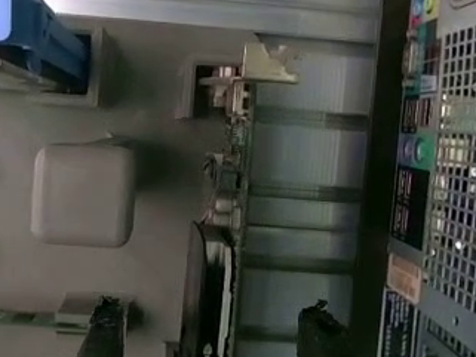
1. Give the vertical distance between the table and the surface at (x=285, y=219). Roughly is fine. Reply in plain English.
It's 0 centimetres up.
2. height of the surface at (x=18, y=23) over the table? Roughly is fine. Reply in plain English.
It's 16 centimetres up.
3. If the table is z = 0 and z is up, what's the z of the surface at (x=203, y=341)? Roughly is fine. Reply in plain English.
It's 8 centimetres up.
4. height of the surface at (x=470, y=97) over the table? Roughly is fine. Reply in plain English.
Its height is 8 centimetres.
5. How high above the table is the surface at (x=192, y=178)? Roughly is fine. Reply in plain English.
It's 0 centimetres up.
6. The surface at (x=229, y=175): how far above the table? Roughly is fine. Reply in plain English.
Its height is 7 centimetres.
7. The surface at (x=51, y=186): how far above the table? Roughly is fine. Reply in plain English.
Its height is 14 centimetres.
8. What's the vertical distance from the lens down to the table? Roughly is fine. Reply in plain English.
It's 31 centimetres up.
